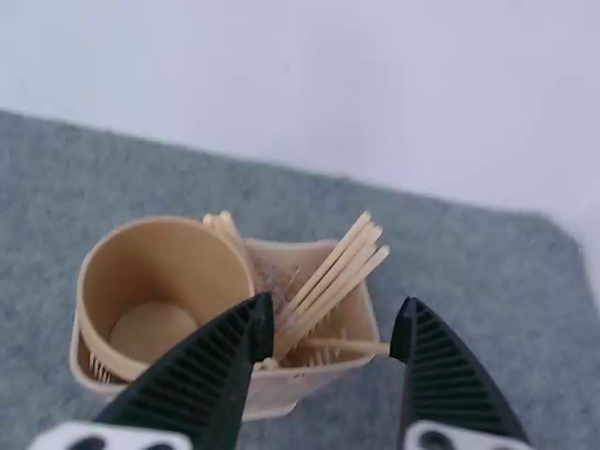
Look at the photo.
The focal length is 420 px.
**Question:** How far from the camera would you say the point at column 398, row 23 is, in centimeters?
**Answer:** 38.7 centimeters

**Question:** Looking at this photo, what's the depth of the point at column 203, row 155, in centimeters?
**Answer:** 48.0 centimeters

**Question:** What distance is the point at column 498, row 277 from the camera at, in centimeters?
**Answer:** 48.2 centimeters

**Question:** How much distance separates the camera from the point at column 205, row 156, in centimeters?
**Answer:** 48.0 centimeters

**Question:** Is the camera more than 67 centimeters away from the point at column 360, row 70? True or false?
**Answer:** false

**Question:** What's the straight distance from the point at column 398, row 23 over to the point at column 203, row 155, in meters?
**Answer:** 0.241 meters

